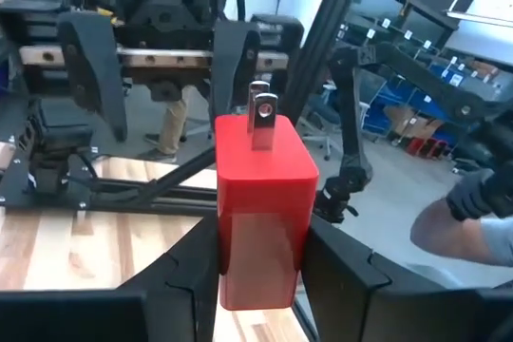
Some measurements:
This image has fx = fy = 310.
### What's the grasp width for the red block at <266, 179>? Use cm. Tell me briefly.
2.6 centimetres wide.

